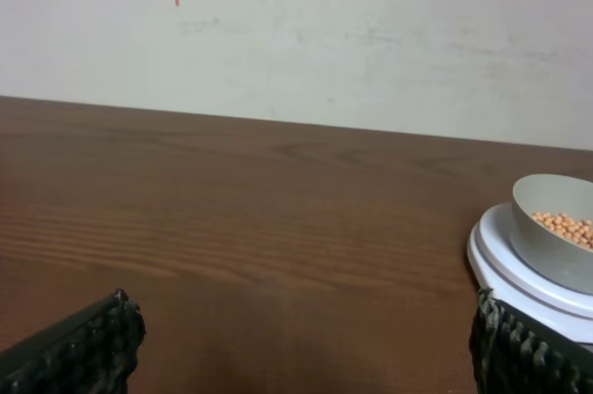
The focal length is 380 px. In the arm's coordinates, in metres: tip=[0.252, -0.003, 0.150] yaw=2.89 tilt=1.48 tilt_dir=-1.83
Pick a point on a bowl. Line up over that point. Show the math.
Bowl: at (587, 271)
Going straight down, the gripper lands: below the picture
Error right in the picture ≈ 0.204 m
Error up in the picture ≈ 0.128 m
Picture right, in the arm's axes = (cos(yaw), sin(yaw)) = (cos(2.89), sin(2.89)) = (-0.969, 0.249)
Picture up, in the arm's axes = (-sin(yaw), cos(yaw)) = (-0.249, -0.969)
Move = error right × picture right + error up × picture up = 0.204 × (-0.969, 0.249) + 0.128 × (-0.249, -0.969) = (-0.230, -0.073) m
Goal = tip + move = (0.252, -0.003) + (-0.230, -0.073) = (0.022, -0.076) m
Length of the move = √((-0.230)² + (-0.073)²) = 0.241 m
Lined up to begin with (within 0.02 m)? 0.241 ≥ 0.02, so no
